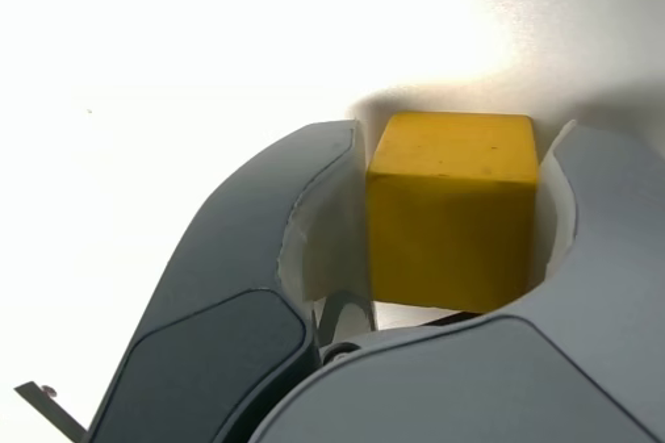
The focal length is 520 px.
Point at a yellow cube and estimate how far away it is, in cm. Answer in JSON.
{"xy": [451, 175], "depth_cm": 11.7}
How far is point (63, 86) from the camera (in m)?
0.178
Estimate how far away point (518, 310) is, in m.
0.063
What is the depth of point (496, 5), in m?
0.134
